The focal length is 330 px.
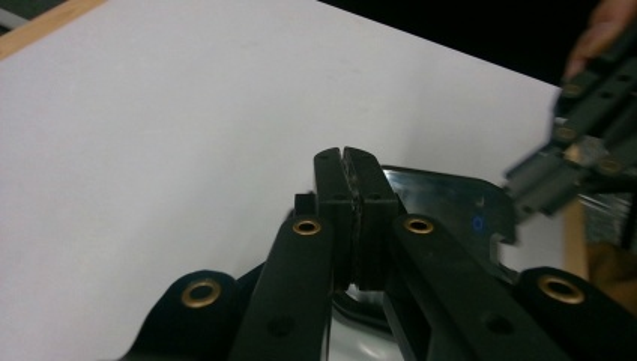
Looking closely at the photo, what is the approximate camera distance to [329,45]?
1.195ft

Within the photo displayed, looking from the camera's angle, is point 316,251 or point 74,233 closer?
point 316,251

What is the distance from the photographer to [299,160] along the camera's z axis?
0.272 m

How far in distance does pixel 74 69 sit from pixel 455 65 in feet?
1.285

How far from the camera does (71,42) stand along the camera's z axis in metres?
0.313

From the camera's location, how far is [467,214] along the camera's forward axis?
0.135 meters

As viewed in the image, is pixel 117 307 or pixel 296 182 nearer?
pixel 117 307

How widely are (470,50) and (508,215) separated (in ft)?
1.266

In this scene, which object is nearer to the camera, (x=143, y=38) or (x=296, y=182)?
(x=296, y=182)

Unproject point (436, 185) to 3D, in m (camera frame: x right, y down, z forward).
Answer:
(0.051, 0.002, 0.141)

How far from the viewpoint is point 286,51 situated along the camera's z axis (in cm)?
34.7

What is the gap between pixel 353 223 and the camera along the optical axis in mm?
87

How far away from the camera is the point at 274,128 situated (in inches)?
11.32

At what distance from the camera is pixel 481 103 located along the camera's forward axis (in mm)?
346

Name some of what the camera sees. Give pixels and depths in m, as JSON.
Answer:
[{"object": "lid", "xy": [451, 203], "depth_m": 0.137}]

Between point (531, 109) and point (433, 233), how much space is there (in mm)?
358

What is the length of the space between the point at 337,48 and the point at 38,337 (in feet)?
1.133

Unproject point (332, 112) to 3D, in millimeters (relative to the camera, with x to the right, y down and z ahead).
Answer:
(13, -65, 309)
